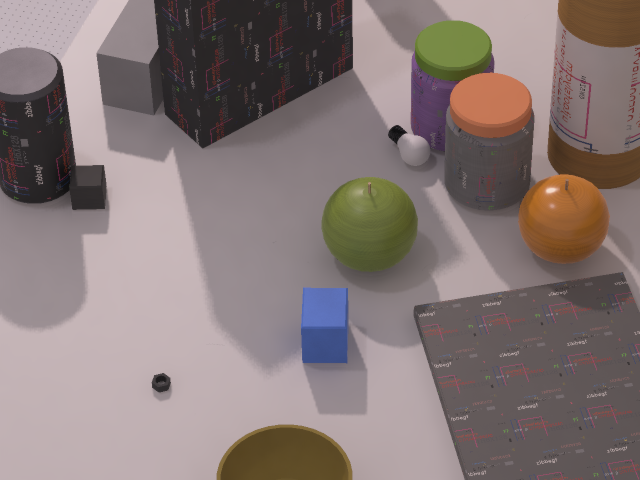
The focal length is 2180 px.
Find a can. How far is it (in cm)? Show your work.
Position in the image: (34, 127)
Edges: (37, 203), (38, 49)
Size in pixels = sqrt((38 - 37)**2 + (203 - 49)**2) = 154 px
True size ~ 13.2 cm
Distance = focal length * true size / size in pixels = 2180 * 13.2 / 154 = 186.9 cm
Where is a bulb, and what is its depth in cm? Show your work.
Position in the image: (410, 146)
Edges: (400, 153), (417, 136)
Size in pixels = sqrt((417 - 400)**2 + (153 - 136)**2) = 24 px
True size ~ 2.0 cm
Distance = focal length * true size / size in pixels = 2180 * 2.0 / 24 = 181.7 cm
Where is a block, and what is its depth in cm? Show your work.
Position in the image: (324, 325)
Edges: (325, 288), (325, 362)
Size in pixels = 362 - 288 = 74 px
True size ~ 5.7 cm
Distance = focal length * true size / size in pixels = 2180 * 5.7 / 74 = 167.9 cm
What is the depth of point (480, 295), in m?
1.72
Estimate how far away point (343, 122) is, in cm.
188.4
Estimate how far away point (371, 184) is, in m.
1.73
